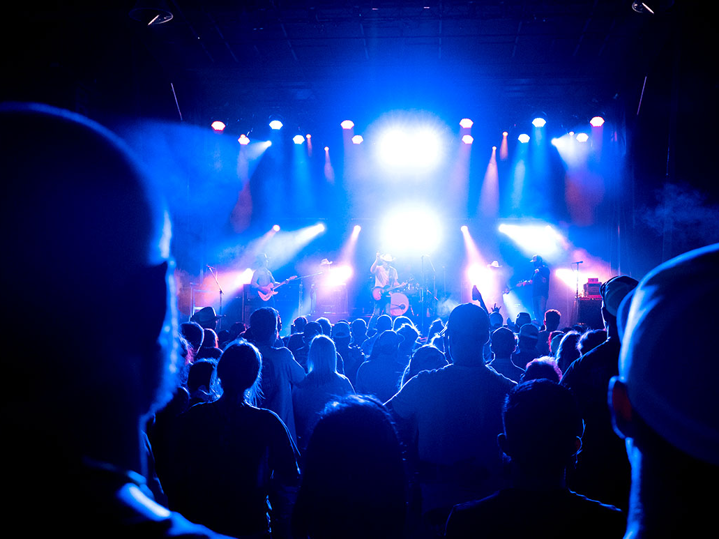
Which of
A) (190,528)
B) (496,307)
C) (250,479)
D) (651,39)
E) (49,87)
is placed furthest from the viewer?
(496,307)

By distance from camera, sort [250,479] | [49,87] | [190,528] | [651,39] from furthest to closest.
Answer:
[651,39] → [49,87] → [250,479] → [190,528]

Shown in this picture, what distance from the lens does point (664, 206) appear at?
9541 mm

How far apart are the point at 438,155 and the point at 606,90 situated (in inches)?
208

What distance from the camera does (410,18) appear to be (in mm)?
9453

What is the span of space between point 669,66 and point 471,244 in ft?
33.8

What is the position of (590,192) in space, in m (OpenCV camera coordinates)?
(6.57, -2.20, 14.29)

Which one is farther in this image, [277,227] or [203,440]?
[277,227]

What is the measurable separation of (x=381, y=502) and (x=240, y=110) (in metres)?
14.1

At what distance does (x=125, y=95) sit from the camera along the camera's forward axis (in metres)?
10.3

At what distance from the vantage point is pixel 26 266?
21.2 inches

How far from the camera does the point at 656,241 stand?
33.0 ft

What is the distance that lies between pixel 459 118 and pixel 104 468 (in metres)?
14.9

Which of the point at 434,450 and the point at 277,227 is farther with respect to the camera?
the point at 277,227

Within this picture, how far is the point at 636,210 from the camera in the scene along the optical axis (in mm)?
10897

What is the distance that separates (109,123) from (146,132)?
146cm

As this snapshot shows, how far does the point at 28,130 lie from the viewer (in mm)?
603

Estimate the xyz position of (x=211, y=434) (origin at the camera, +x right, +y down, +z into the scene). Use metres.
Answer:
(-0.81, 0.90, 2.78)

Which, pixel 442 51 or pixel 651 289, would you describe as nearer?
pixel 651 289

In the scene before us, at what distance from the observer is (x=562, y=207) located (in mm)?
15852

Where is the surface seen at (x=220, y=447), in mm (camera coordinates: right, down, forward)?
(-754, 967, 2767)

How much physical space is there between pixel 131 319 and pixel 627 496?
2.97m

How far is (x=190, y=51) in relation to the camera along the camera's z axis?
11553 millimetres
